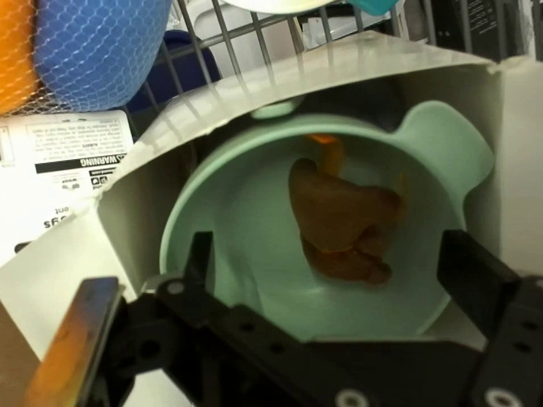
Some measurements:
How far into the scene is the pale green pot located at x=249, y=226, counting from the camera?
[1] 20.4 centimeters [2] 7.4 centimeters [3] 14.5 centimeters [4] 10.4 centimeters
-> [1]
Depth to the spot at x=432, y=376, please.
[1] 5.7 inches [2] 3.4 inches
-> [2]
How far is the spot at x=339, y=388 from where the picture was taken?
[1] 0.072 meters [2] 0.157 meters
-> [1]
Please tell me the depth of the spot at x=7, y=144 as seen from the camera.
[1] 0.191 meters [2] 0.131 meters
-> [1]
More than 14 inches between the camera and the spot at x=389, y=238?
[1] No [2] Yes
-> [1]
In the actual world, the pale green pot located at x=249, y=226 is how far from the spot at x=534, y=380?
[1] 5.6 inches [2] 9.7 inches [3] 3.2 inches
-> [1]
